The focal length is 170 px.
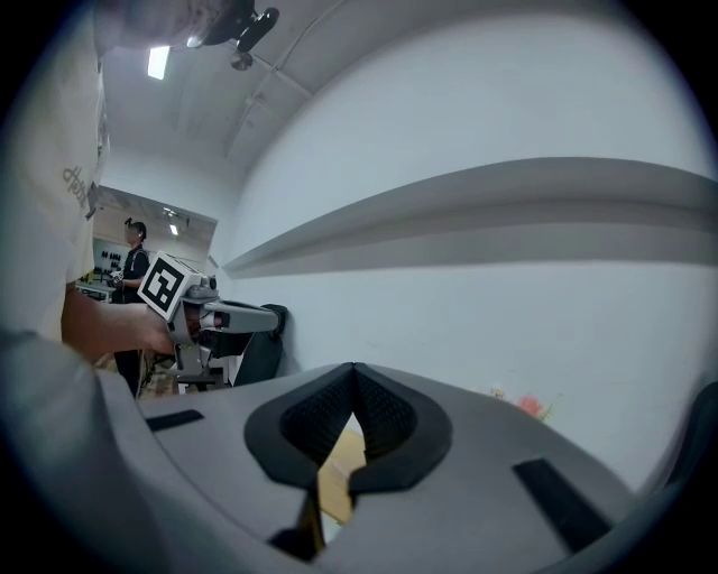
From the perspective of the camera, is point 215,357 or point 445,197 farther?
point 445,197

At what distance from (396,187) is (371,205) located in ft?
0.349

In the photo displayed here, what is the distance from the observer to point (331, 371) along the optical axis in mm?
96

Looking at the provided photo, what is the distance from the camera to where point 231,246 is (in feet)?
5.374

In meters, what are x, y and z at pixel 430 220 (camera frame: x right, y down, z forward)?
(0.214, -0.191, 0.474)

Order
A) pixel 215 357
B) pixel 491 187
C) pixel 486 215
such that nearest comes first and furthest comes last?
pixel 215 357 → pixel 491 187 → pixel 486 215

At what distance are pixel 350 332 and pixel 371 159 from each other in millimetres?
572

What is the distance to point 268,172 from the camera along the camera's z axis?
123.1 cm

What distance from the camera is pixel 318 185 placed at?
60.4 cm

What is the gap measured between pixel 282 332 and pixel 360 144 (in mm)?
967

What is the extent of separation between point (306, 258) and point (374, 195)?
1.801 feet

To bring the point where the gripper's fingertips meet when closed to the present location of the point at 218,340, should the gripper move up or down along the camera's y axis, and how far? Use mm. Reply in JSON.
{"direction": "down", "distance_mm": 35}

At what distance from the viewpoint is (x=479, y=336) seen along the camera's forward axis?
348mm

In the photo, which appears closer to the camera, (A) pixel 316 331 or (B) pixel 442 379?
(B) pixel 442 379

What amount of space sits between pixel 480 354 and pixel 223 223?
307.9cm

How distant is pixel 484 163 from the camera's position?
0.804ft

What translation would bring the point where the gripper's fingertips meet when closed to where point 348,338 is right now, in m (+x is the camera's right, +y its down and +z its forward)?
(-0.033, 0.146, 0.492)

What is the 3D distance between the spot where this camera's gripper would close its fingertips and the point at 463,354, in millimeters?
389

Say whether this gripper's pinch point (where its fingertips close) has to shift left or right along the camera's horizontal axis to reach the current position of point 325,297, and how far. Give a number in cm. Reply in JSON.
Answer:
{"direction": "left", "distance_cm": 13.5}

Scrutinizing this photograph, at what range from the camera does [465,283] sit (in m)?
0.392

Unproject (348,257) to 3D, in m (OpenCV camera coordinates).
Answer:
(-0.044, -0.103, 0.665)

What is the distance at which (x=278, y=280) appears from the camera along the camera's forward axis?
1027mm

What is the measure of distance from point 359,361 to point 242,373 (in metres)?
0.798

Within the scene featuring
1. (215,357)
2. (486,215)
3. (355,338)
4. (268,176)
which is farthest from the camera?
(268,176)

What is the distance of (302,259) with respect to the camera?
88.0 cm

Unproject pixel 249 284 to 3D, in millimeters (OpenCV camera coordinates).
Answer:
(-1026, 9, 1427)

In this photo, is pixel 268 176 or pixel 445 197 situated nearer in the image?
pixel 445 197
